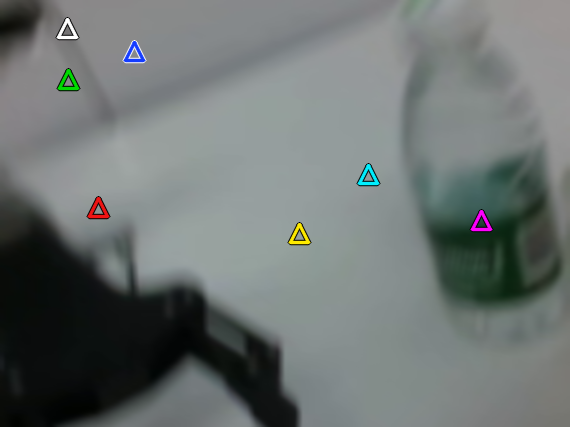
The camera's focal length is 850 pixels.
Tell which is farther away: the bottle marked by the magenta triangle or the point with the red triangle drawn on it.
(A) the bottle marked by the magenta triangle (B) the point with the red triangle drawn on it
B
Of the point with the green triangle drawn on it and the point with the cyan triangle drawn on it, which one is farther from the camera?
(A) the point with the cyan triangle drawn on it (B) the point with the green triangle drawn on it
B
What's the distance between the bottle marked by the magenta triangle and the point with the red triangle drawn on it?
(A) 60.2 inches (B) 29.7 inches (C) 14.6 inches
C
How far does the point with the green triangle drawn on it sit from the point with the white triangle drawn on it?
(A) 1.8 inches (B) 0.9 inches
A
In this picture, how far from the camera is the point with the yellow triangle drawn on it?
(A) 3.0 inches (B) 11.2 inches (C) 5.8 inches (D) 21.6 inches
D
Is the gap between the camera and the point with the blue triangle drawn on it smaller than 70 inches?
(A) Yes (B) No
A
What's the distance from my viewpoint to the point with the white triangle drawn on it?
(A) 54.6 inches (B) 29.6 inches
B
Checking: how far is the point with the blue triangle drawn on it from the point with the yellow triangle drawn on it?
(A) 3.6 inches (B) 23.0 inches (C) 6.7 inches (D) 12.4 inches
D
